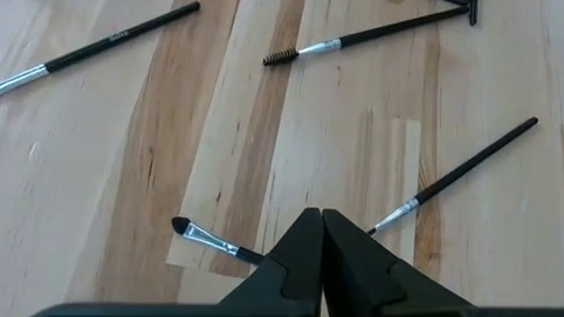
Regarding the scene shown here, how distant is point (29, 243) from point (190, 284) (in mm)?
86

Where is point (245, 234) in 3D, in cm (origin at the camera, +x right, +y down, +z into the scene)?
(-2.0, 4.1, 20.6)

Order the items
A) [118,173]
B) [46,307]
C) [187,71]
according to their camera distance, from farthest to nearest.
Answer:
1. [187,71]
2. [118,173]
3. [46,307]

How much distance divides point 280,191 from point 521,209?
0.14 meters

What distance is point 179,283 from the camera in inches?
7.68

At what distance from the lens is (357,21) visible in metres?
0.26

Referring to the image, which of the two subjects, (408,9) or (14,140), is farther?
(408,9)

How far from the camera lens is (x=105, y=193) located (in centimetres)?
21.0

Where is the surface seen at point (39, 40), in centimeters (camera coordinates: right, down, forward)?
(-15.4, -7.5, 24.3)

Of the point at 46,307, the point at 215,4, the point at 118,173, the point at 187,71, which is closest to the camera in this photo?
the point at 46,307

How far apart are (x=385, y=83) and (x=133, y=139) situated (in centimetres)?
16.0

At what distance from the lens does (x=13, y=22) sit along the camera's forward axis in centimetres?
24.6

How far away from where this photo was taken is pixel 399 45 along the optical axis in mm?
258

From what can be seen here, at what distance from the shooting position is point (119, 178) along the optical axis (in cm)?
21.4

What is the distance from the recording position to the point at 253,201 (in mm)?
213

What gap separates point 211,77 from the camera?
0.24 meters

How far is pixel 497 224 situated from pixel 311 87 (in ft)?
0.45

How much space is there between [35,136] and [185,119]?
8.5cm

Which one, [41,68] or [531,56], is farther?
[531,56]

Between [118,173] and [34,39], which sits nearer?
[118,173]

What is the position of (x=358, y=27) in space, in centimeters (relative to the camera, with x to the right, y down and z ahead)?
(5.3, -9.1, 26.2)

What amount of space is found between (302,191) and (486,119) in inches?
5.13

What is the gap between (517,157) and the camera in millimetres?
232
